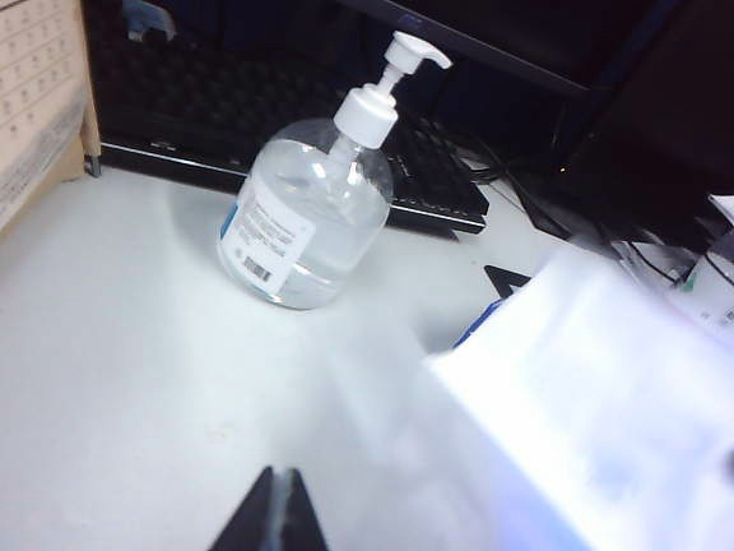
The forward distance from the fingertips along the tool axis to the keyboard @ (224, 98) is 36 cm.
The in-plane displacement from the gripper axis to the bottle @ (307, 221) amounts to 1 cm left and 6 cm down.
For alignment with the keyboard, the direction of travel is left.
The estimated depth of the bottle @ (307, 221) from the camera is 31 cm.
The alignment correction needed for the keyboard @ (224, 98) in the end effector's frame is 8 cm left and 3 cm down.
